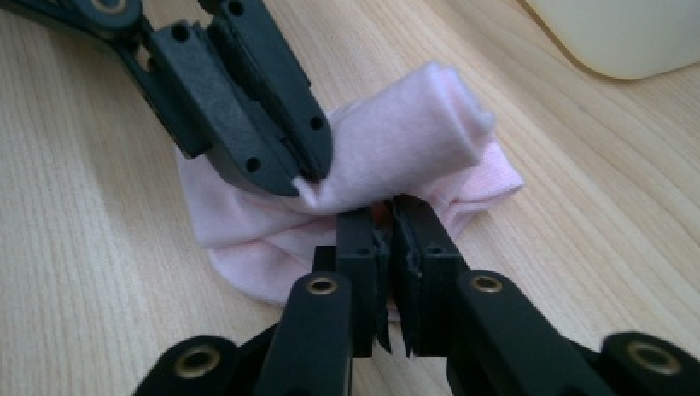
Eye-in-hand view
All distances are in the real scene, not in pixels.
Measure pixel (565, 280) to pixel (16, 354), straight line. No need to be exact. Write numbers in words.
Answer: One hundred sixty millimetres.
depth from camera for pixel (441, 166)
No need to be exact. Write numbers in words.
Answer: Seventy-two millimetres.
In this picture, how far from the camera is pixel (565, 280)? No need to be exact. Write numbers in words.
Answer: One hundred twenty millimetres.
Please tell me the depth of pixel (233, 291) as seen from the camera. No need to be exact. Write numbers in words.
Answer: One hundred eight millimetres.
